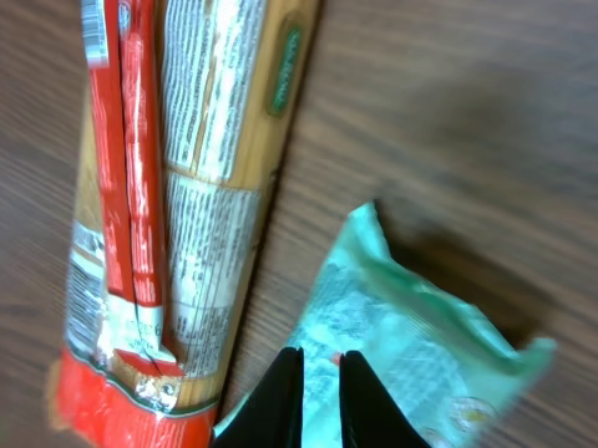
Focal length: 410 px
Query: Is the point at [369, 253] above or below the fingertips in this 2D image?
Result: above
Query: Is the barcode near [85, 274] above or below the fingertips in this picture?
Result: above
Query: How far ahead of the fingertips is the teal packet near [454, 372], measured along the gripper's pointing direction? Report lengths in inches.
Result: 0.9
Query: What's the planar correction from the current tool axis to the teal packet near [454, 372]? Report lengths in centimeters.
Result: right by 4.1; down by 2.4
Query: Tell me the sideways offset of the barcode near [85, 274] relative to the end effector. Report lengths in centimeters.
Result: left by 10.2
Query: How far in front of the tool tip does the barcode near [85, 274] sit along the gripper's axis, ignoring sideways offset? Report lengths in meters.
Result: 0.074
